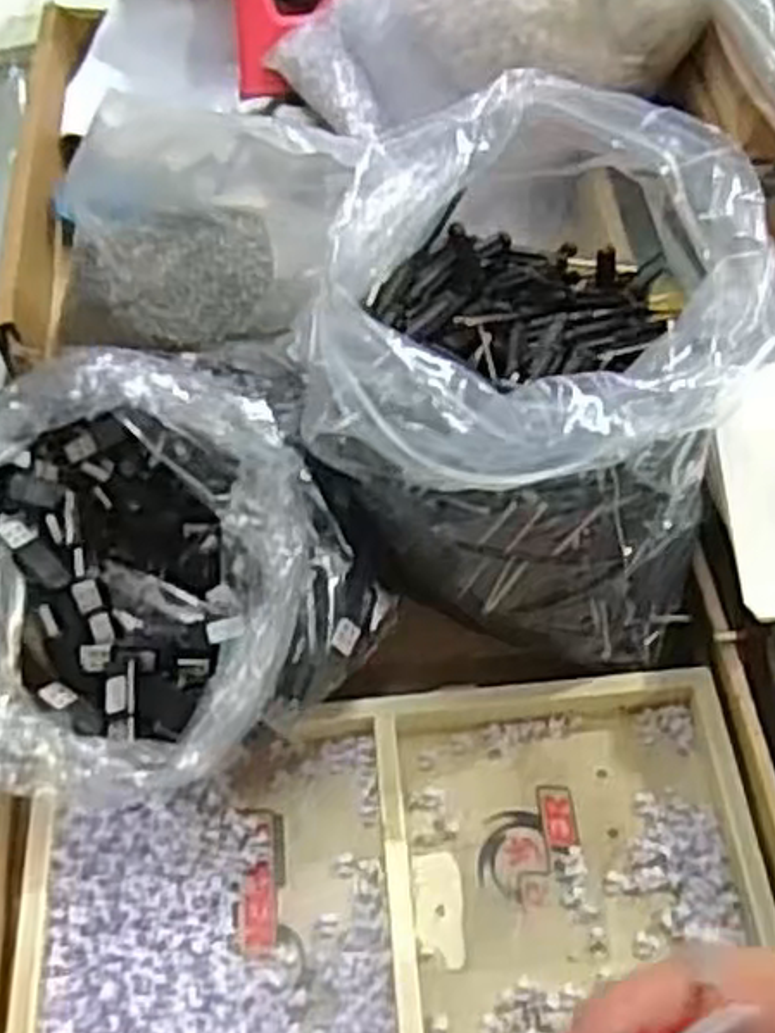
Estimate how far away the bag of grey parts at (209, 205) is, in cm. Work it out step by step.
Edge pixels: (57, 194), (344, 194)
Actual size ≈ 16.2 cm
Size in the image = 344 - 57 = 287 px
Focal length ≈ 1170 px
Depth = focal length * actual size / size in the image = 1170 * 16.2 / 287 = 66.0 cm
